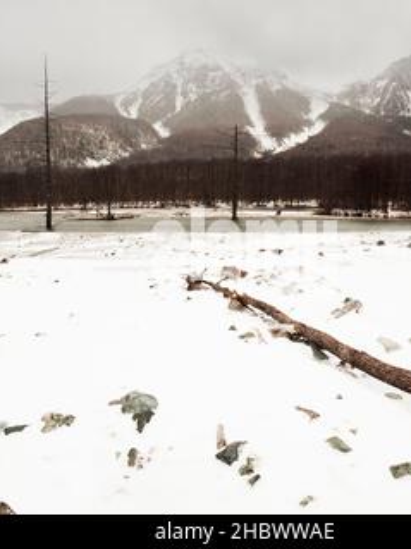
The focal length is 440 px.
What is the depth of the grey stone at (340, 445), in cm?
429.3
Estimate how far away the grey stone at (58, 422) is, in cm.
489.1
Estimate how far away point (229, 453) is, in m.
4.199
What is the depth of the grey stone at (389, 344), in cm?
685.9
